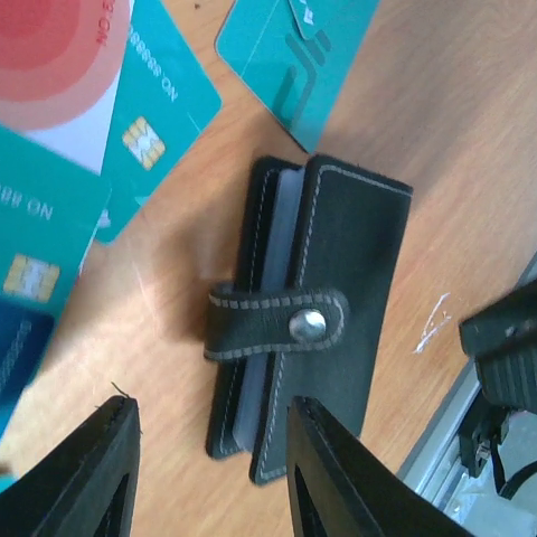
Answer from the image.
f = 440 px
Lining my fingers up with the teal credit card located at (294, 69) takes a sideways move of 2.5 cm to the right.
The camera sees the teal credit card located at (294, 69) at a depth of 14.0 cm.
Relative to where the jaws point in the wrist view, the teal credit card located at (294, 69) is 6.7 cm up.
